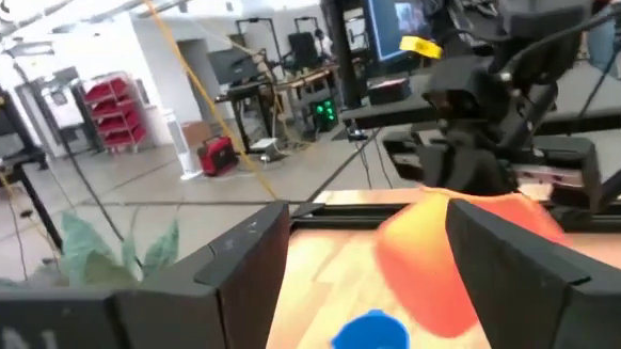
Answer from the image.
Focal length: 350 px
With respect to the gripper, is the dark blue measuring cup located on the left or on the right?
right

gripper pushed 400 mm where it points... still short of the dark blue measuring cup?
no

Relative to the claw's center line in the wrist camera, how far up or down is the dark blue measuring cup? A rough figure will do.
262 mm down

